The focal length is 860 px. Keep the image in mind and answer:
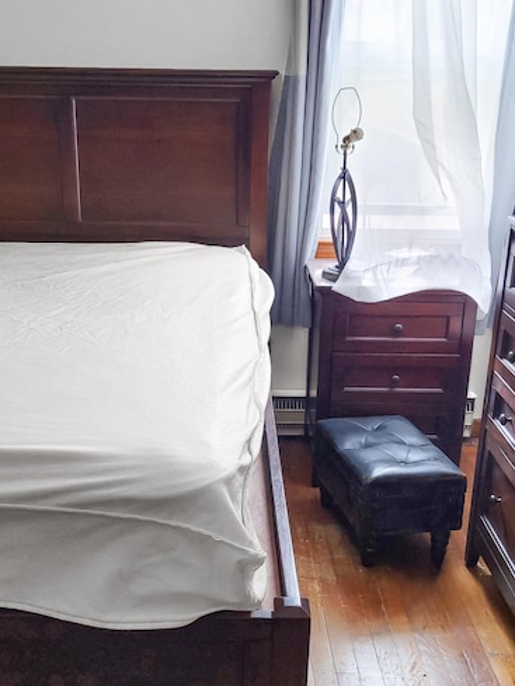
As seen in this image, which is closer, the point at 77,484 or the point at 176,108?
the point at 77,484

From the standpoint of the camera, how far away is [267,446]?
2.20 m

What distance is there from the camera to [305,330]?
3.47m

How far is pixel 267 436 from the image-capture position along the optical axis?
2253 millimetres

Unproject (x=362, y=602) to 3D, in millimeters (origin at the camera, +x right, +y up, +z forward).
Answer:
(307, -761, 2496)

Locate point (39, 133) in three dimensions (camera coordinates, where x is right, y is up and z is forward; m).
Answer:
(-0.78, 0.74, 3.07)

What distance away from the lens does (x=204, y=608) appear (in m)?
1.43

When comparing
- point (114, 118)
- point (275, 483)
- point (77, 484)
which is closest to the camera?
point (77, 484)

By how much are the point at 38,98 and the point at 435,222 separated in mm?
1533

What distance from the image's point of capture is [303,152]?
317cm

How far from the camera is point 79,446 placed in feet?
4.81

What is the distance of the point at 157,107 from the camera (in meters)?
3.07

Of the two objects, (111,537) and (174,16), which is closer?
(111,537)

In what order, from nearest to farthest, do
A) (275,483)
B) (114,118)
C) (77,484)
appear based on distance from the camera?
1. (77,484)
2. (275,483)
3. (114,118)

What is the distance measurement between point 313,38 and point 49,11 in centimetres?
94

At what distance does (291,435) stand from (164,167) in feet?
3.92

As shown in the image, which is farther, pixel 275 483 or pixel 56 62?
pixel 56 62

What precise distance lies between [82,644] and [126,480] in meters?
0.32

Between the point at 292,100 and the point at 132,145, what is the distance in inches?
23.3

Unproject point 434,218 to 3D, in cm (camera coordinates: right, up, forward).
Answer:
(67, 47, 334)

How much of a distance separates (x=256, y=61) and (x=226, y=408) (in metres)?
1.87

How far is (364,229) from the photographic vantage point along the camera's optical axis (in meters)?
3.24

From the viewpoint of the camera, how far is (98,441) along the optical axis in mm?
1491
